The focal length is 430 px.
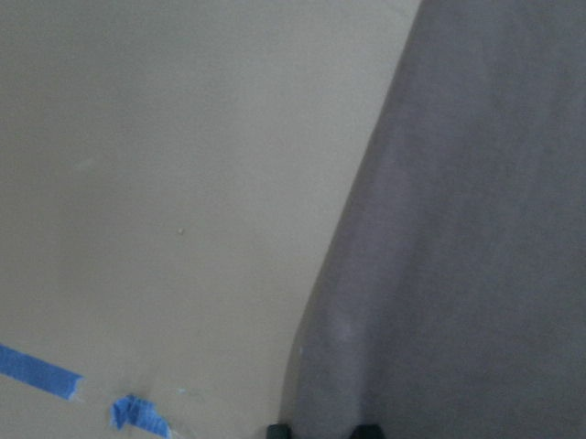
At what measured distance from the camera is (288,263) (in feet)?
0.508

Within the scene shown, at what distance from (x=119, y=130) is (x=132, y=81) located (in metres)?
0.019

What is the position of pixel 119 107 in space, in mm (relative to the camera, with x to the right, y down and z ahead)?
(-64, -42, 158)

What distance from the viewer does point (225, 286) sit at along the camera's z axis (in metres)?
0.156

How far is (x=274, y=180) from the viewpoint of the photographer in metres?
0.156

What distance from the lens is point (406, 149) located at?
0.155m

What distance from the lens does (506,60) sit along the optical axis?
0.155 metres

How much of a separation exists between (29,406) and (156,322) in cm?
5.7

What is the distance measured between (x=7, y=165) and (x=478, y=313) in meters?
0.182

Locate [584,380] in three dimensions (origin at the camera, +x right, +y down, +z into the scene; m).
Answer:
(0.103, 0.057, 0.150)

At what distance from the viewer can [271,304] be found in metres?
0.155

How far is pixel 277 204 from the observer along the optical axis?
0.510 feet

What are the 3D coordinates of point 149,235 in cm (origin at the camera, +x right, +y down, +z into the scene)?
(-5.3, 0.5, 15.7)

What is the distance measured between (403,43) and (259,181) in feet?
0.238

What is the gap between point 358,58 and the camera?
6.10 inches

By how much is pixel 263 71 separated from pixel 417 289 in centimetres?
9.8

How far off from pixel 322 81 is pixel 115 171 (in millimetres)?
83

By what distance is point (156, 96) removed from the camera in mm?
157
